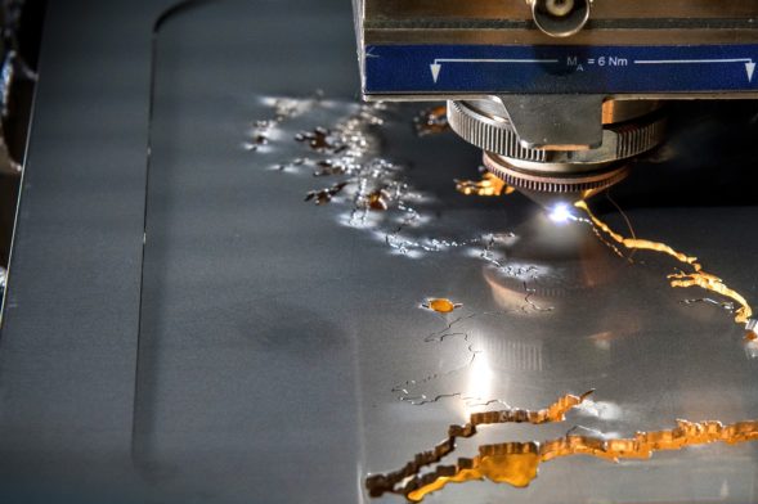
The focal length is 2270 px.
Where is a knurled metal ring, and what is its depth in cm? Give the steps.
Pixel: (514, 149)
Edge pixels: (454, 131), (660, 142)
Apparent size = sqrt((660 - 454)^2 + (142 - 131)^2) = 206 px
Real size ≈ 4.7 cm
Depth = focal length * real size / apparent size = 2270 * 4.7 / 206 = 51.8 cm
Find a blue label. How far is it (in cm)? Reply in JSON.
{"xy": [573, 67], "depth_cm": 48.8}
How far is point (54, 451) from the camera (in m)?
0.461
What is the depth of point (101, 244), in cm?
52.2
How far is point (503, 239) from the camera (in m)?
0.526
